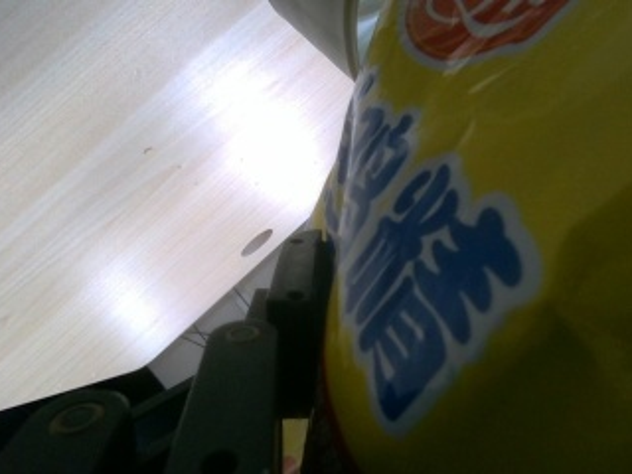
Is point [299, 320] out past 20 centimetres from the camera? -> no
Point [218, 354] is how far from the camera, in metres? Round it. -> 0.08
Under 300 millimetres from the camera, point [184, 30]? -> yes
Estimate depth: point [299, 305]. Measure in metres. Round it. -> 0.09
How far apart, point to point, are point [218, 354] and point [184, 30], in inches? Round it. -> 8
